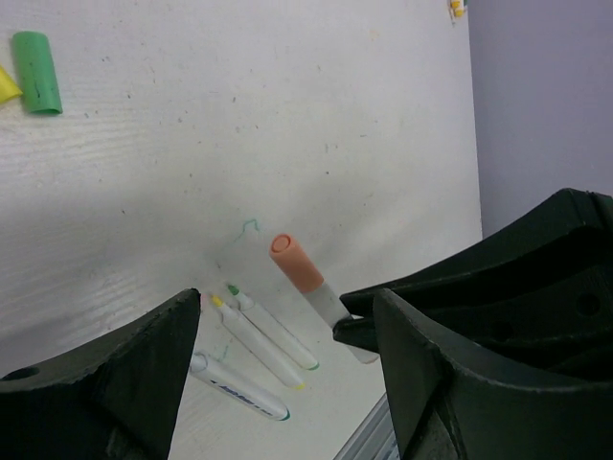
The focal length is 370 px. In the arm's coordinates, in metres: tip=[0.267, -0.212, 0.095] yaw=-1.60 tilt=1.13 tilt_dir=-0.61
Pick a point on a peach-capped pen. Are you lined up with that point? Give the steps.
Peach-capped pen: pixel (288, 254)
Spot straight below the gripper: (172, 277)
Error right in the image ~ 0.003 m
Error up in the image ~ 0.015 m
Image right, in the arm's axes = (cos(yaw), sin(yaw)) = (cos(-1.60), sin(-1.60)) = (-0.029, -1.000)
Image up, in the arm's axes = (-sin(yaw), cos(yaw)) = (1.000, -0.029)
Move = error right * image right + error up * image up = 0.003 * (-0.029, -1.000) + 0.015 * (1.000, -0.029) = (0.015, -0.003) m
New position = tip + move = (0.267, -0.212) + (0.015, -0.003) = (0.282, -0.215) m
Distance to move = sqrt(0.015**2 + (-0.003)**2) = 0.015 m
Lined up (within 0.02 m)? 0.015 < 0.02, so yes
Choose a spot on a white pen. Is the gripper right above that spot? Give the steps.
White pen: pixel (256, 313)
Spot straight below the gripper: (172, 277)
Error right in the image ~ 0.060 m
Error up in the image ~ -0.029 m
Image right, in the arm's axes = (cos(yaw), sin(yaw)) = (cos(-1.60), sin(-1.60)) = (-0.029, -1.000)
Image up, in the arm's axes = (-sin(yaw), cos(yaw)) = (1.000, -0.029)
Move = error right * image right + error up * image up = 0.060 * (-0.029, -1.000) + (-0.029) * (1.000, -0.029) = (-0.031, -0.059) m
New position = tip + move = (0.267, -0.212) + (-0.031, -0.059) = (0.236, -0.271) m
Distance to move = sqrt((-0.031)**2 + (-0.059)**2) = 0.067 m
Lined up (within 0.02 m)? 0.067 >= 0.02, so no
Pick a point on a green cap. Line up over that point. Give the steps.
Green cap: pixel (31, 45)
Spot straight below the gripper: (172, 277)
Error right in the image ~ -0.068 m
Error up in the image ~ 0.098 m
Image right, in the arm's axes = (cos(yaw), sin(yaw)) = (cos(-1.60), sin(-1.60)) = (-0.029, -1.000)
Image up, in the arm's axes = (-sin(yaw), cos(yaw)) = (1.000, -0.029)
Move = error right * image right + error up * image up = -0.068 * (-0.029, -1.000) + 0.098 * (1.000, -0.029) = (0.100, 0.065) m
New position = tip + move = (0.267, -0.212) + (0.100, 0.065) = (0.367, -0.147) m
Distance to move = sqrt(0.100**2 + 0.065**2) = 0.119 m
Already lined up (within 0.02 m)? 0.119 >= 0.02, so no
